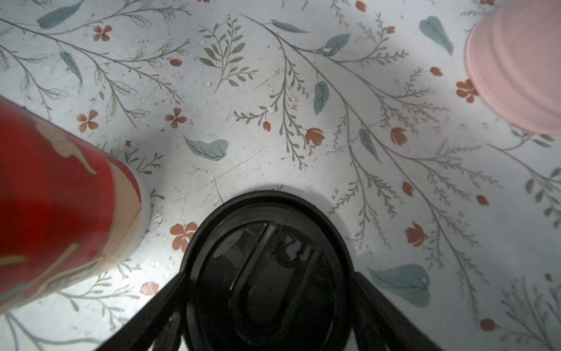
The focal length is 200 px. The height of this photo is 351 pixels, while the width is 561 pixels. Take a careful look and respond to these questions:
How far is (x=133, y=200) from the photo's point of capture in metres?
0.096

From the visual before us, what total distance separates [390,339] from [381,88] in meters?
0.132

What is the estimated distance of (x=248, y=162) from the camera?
0.121 metres

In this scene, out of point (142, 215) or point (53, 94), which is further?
point (53, 94)

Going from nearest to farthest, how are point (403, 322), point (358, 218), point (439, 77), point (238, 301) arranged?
point (403, 322) < point (238, 301) < point (358, 218) < point (439, 77)

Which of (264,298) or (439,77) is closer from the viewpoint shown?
(264,298)

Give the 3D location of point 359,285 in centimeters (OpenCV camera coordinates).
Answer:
(4.0, 4.8, 8.9)

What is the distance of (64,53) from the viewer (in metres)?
0.134

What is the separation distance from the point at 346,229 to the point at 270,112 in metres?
0.082

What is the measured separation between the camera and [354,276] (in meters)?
0.093

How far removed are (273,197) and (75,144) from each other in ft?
0.276

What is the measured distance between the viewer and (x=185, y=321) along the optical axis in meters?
0.092

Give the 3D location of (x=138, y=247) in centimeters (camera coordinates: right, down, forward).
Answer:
(-7.3, 3.8, 10.8)

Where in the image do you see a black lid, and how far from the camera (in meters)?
(267, 240), 0.101 meters

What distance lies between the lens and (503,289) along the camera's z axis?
10.9 cm

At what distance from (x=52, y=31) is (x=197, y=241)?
0.572 ft

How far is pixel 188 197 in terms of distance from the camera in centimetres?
11.5

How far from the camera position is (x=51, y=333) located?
9.8 cm
